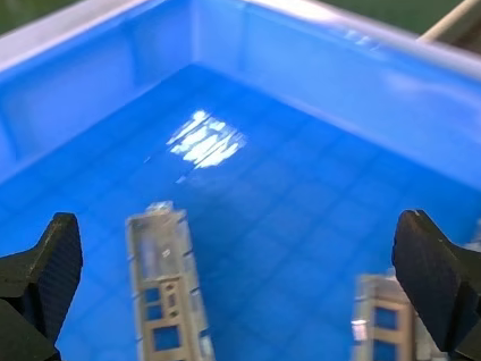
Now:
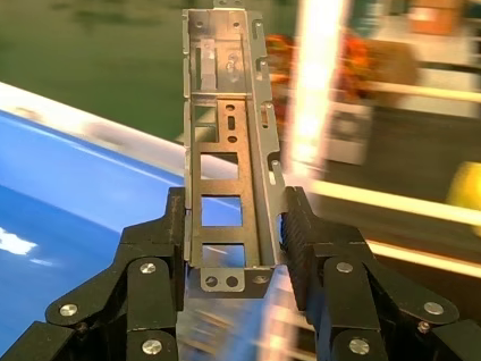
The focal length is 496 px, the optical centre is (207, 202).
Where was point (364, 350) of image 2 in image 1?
on the gripper
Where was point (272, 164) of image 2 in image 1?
moved
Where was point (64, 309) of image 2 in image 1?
on the gripper
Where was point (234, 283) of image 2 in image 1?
moved
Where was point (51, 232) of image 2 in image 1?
[308, 139]
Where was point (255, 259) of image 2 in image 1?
moved
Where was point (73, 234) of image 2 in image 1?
[331, 143]
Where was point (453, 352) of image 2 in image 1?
on the gripper
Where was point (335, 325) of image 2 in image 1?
on the gripper
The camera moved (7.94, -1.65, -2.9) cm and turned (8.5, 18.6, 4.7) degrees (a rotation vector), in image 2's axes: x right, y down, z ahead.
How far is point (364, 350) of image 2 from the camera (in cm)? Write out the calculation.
Match in image 1: it moves with the camera, so can't triangulate
Estimated depth ≈ 9.2 cm
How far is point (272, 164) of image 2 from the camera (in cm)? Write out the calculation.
Match in image 1: it moved, so can't triangulate
Estimated depth ≈ 16.8 cm
